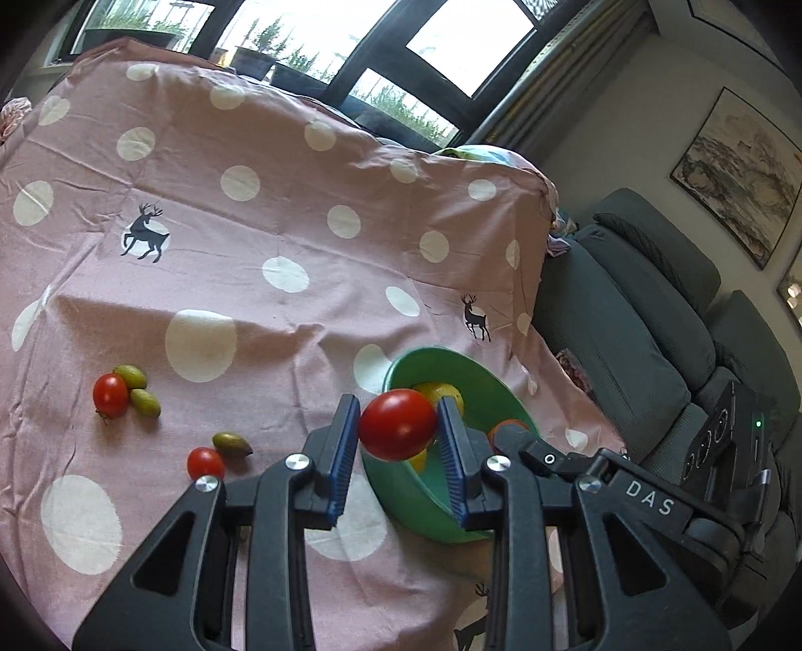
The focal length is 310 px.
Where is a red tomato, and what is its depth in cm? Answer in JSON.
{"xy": [399, 421], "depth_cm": 11.3}
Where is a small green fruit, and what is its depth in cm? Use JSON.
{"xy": [143, 401], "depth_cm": 16.0}
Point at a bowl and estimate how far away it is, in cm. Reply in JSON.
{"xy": [413, 498], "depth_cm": 18.7}
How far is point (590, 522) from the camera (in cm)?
5.1
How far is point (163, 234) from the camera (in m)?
0.28
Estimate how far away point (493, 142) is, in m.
1.09
